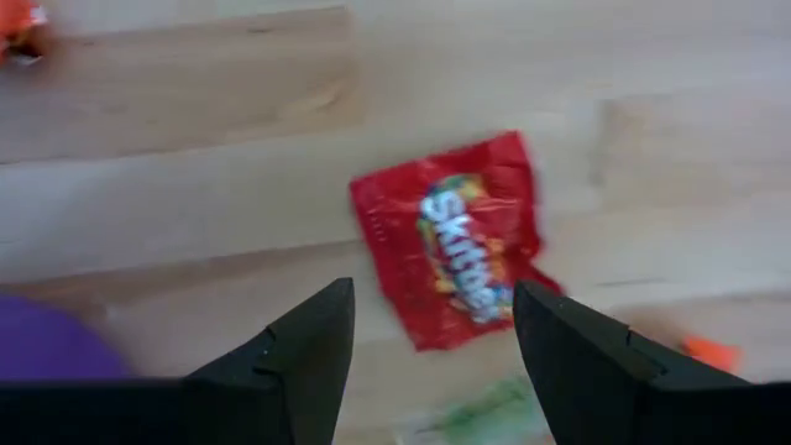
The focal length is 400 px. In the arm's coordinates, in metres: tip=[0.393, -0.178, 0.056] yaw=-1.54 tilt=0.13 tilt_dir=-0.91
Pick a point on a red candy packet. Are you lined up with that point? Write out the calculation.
Red candy packet: at (443, 205)
Spot straight below the gripper: (413, 244)
Error right in the image ≈ 0.011 m
Error up in the image ≈ 0.015 m
Image right, in the arm's axes = (cos(yaw), sin(yaw)) = (cos(-1.54), sin(-1.54)) = (0.031, -1.000)
Image up, in the arm's axes = (-sin(yaw), cos(yaw)) = (1.000, 0.031)
Move = error right × image right + error up × image up = 0.011 × (0.031, -1.000) + 0.015 × (1.000, 0.031) = (0.015, -0.011) m
Goal = tip + move = (0.393, -0.178) + (0.015, -0.011) = (0.408, -0.189) m
Distance to move = √(0.015² + (-0.011)²) = 0.019 m
Lined up (within 0.02 m)? 0.019 < 0.02, so yes
